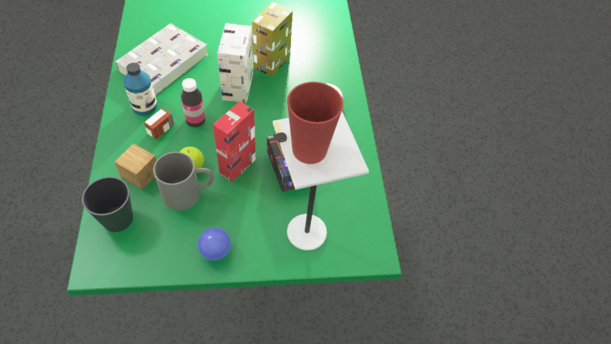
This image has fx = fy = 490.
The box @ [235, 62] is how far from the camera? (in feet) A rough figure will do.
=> 4 feet
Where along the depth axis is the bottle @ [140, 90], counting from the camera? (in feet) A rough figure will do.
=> 4 feet
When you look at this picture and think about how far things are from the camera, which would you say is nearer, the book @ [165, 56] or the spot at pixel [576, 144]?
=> The book @ [165, 56]
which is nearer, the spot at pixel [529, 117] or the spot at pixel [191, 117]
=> The spot at pixel [191, 117]
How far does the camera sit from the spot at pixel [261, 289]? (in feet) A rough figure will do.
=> 6 feet
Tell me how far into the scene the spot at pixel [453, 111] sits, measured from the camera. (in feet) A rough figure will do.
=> 8 feet
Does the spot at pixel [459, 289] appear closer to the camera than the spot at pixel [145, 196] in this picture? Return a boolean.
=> False
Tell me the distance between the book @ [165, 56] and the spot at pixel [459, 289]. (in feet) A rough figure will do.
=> 4 feet
